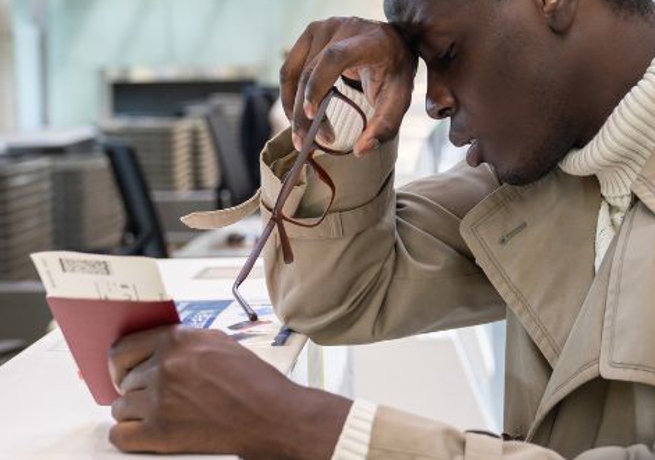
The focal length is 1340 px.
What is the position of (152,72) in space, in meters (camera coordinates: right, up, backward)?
(-2.87, 2.58, -22.08)

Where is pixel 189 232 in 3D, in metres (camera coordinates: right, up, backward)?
(-0.92, -0.02, -9.01)

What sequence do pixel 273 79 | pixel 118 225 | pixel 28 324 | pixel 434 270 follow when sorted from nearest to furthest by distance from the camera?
pixel 434 270
pixel 28 324
pixel 118 225
pixel 273 79

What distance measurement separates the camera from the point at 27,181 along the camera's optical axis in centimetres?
722

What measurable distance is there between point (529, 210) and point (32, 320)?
570 centimetres

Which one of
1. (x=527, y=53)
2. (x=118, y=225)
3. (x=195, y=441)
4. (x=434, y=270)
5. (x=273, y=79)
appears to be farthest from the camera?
(x=273, y=79)

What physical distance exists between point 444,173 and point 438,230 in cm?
14

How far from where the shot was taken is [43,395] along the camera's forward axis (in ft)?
4.17

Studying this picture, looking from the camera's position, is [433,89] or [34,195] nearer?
[433,89]

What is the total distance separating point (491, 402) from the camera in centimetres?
371

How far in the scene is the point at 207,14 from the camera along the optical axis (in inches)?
863

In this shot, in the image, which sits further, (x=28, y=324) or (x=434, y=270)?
(x=28, y=324)

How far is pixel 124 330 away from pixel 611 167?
1.78ft

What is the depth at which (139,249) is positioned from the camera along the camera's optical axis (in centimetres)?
612

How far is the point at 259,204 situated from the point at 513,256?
31 centimetres

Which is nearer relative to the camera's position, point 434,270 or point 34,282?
point 434,270

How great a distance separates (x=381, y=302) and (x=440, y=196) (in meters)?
0.17

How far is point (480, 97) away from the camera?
1.33 metres

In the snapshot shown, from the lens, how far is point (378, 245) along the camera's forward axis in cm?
154

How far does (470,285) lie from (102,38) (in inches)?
824

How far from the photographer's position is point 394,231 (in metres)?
1.56

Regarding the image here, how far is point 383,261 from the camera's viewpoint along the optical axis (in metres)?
1.57

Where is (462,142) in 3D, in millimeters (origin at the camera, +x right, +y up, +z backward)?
(143, 93, -1422)
